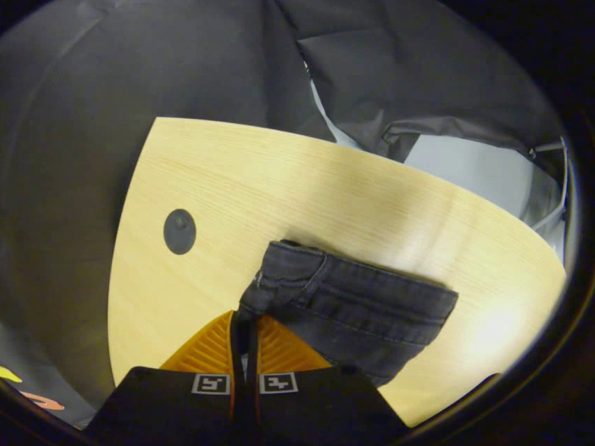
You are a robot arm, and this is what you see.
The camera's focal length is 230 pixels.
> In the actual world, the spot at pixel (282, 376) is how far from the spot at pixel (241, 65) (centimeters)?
Approx. 44.7 cm
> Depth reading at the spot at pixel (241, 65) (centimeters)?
Approx. 29.0 cm
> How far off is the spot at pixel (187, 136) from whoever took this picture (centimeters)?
Approx. 24.3 cm
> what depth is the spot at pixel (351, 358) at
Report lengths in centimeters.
Approx. 14.7 cm
